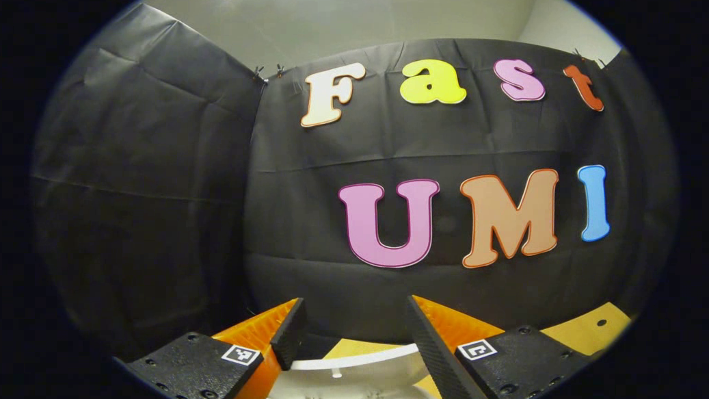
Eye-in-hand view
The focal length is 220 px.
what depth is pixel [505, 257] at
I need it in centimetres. 55 centimetres from the camera.
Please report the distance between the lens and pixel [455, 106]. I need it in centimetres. Roughly 64 centimetres from the viewpoint.
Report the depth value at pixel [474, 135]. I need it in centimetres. It's roughly 61 centimetres from the lens.
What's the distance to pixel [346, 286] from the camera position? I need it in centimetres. It's about 72 centimetres away.
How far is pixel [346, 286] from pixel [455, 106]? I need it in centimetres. 82 centimetres
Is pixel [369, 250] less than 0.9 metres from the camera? Yes.
